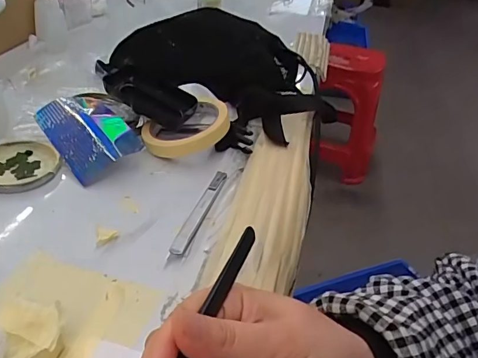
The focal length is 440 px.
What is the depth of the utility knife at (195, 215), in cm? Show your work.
Edge pixels: (221, 171), (173, 257)
Physical size parallel to the image plane ≈ 8.9 cm
Size in pixels = sqrt((221 - 173)^2 + (257 - 171)^2) = 98 px
Distance = focal length * physical size / size in pixels = 440 * 8.9 / 98 = 40.0 cm
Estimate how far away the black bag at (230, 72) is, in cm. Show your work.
Edge pixels: (127, 35), (332, 122)
Physical size parallel to the image plane ≈ 29.1 cm
Size in pixels = sqrt((332 - 127)^2 + (122 - 35)^2) = 223 px
Distance = focal length * physical size / size in pixels = 440 * 29.1 / 223 = 57.4 cm
